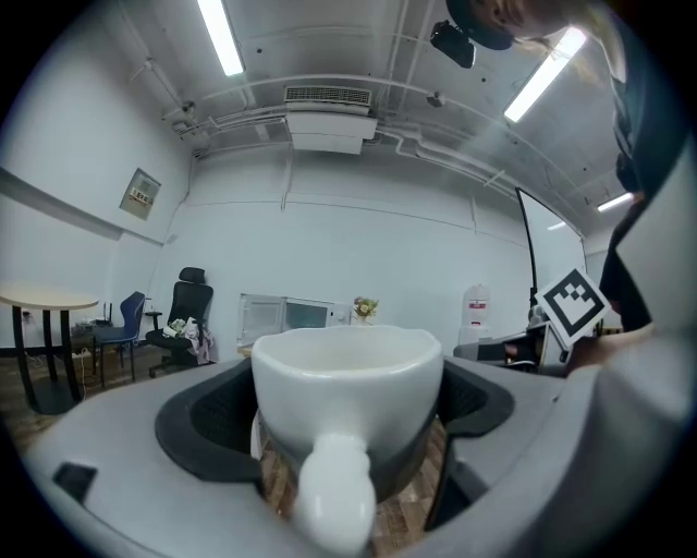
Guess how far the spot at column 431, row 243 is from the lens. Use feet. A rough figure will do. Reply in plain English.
Looking through the camera, the spot at column 431, row 243 is about 6 ft away.

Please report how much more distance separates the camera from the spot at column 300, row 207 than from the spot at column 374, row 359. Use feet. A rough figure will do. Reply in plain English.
Taking the spot at column 374, row 359 as the reference, the spot at column 300, row 207 is farther away by 6 ft.

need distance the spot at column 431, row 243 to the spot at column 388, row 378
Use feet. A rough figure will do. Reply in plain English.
The distance separating the spot at column 431, row 243 and the spot at column 388, row 378 is roughly 7 ft.

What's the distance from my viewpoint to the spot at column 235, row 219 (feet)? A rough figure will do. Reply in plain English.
Measured from the camera, the spot at column 235, row 219 is 6 ft away.

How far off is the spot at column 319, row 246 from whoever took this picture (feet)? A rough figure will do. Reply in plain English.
The picture puts the spot at column 319, row 246 at a depth of 6 ft.

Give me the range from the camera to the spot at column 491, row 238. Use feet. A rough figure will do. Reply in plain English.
In this image, the depth of the spot at column 491, row 238 is roughly 7 ft.

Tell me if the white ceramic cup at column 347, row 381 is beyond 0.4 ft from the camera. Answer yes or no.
No

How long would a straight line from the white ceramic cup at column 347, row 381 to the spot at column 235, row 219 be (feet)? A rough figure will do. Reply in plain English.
The Euclidean distance from the white ceramic cup at column 347, row 381 to the spot at column 235, row 219 measures 8 ft.

